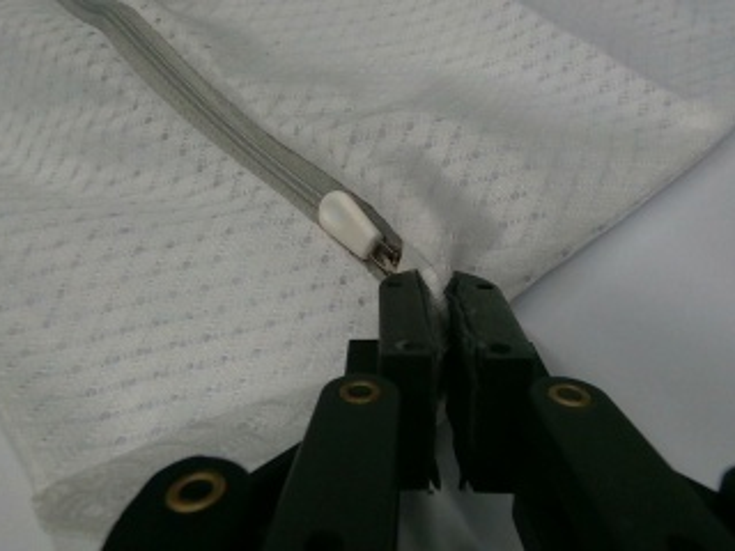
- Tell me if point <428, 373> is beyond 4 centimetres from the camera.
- Yes.
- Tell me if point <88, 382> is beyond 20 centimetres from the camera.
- No.
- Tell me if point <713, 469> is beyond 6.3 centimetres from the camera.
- Yes.
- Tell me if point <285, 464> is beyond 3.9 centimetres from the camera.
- Yes.
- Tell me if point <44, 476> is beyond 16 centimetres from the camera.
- No.
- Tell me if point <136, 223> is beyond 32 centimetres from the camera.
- No.
